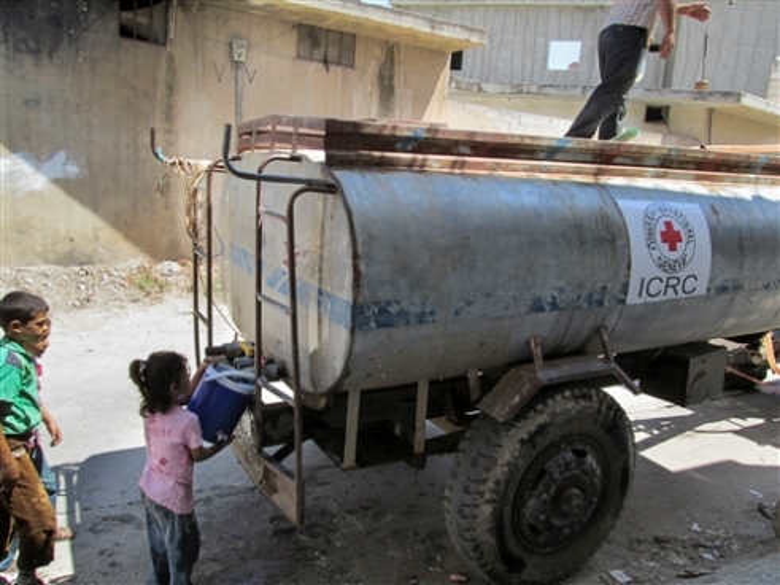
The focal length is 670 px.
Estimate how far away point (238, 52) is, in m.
9.570
